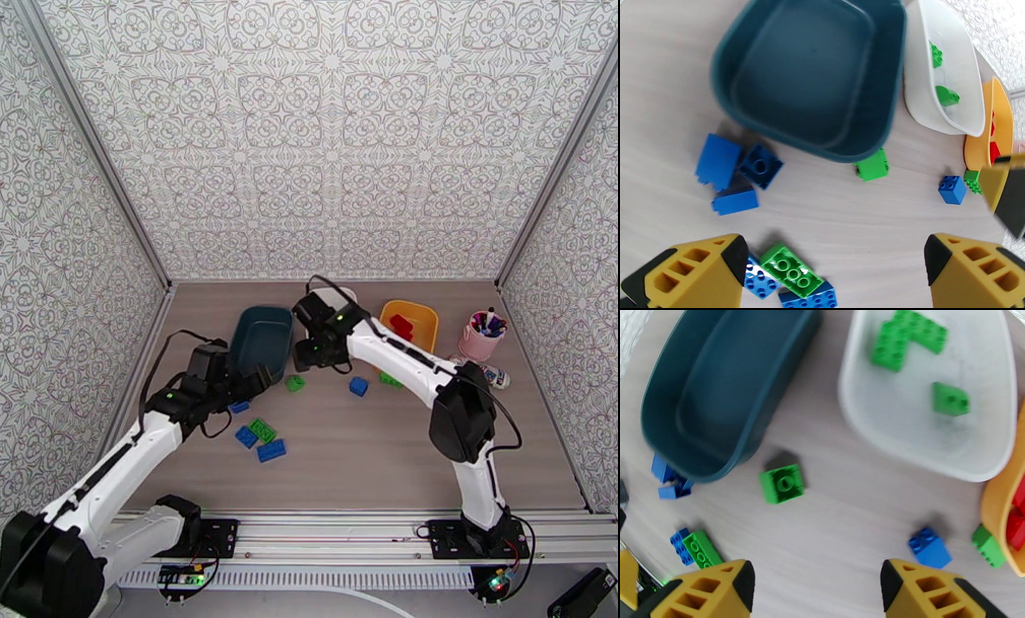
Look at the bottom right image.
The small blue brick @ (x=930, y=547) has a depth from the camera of 17 cm.
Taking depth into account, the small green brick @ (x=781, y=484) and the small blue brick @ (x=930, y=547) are 16 cm apart.
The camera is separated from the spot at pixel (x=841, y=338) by 20 cm.
